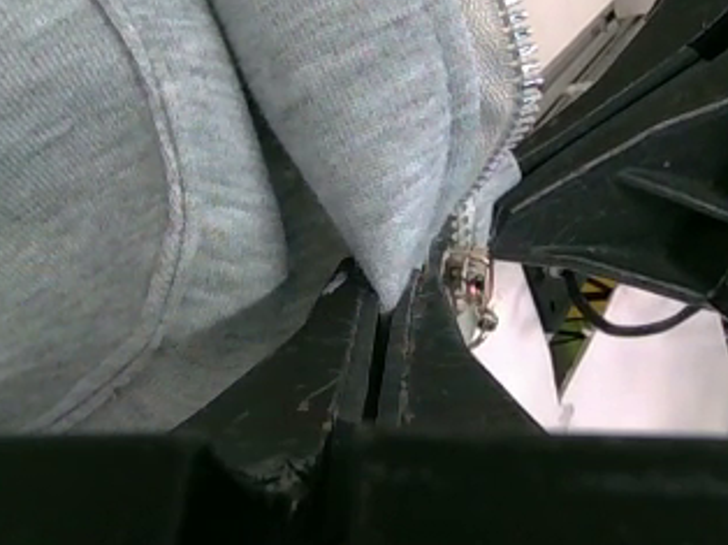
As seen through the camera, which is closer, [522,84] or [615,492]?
[615,492]

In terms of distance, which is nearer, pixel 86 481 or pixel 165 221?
pixel 86 481

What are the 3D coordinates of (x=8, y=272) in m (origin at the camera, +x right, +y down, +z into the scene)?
(-0.048, 0.000, 0.126)

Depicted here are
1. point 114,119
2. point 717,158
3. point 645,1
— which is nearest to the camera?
point 114,119

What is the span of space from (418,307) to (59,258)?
0.049 meters

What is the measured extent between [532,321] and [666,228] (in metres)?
0.272

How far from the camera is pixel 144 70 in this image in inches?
4.69

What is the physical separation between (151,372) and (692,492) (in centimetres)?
10.9

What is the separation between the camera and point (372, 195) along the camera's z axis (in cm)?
12.4

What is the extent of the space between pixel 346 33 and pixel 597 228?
0.102 meters

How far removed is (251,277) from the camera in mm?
129

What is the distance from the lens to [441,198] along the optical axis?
0.134 metres

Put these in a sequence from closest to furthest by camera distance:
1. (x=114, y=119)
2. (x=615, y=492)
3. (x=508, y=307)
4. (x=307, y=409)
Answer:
1. (x=615, y=492)
2. (x=307, y=409)
3. (x=114, y=119)
4. (x=508, y=307)

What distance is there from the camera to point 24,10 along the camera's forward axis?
0.381ft

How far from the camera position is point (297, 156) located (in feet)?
0.415

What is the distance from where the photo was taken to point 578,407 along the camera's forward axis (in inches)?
21.08

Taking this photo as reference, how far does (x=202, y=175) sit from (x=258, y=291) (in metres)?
0.019

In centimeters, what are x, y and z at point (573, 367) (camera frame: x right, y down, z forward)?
(12.4, 5.6, 53.9)

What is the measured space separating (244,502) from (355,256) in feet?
0.282

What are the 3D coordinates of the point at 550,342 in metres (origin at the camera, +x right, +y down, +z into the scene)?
(0.105, 0.039, 0.512)

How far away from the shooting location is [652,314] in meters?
0.672

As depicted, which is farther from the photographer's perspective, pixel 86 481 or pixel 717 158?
pixel 717 158

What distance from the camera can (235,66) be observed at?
5.11 inches
